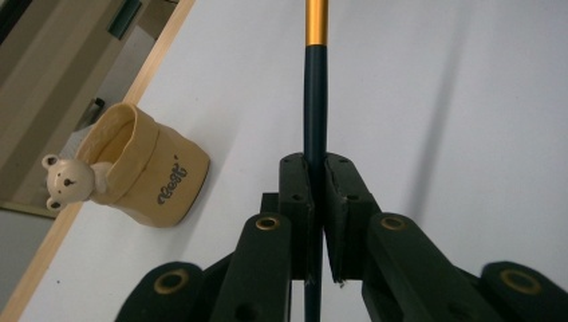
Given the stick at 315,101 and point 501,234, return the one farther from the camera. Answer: point 501,234
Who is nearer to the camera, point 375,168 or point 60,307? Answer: point 375,168
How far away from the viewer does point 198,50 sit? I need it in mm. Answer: 352
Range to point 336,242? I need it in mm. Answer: 80
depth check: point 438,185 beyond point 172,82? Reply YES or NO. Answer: NO
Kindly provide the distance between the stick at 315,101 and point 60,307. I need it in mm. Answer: 351
